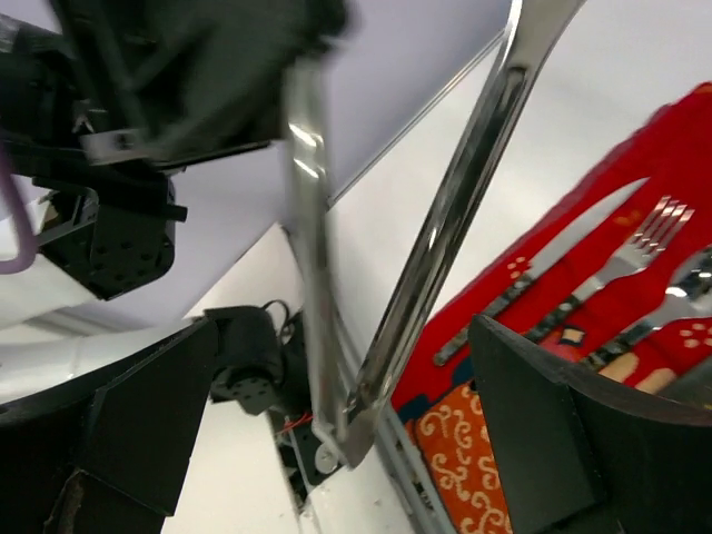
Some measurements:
If you ran np.flipud on the photo, which side would the fork at pixel x=651, y=238 appear on, right or left?
=> right
Where, right or left, would the knife at pixel x=599, y=211 be in a left-right mirrored copy of the picture?
=> left
Is a small rightward camera yaw a good way to centre the knife at pixel x=599, y=211?
=> yes
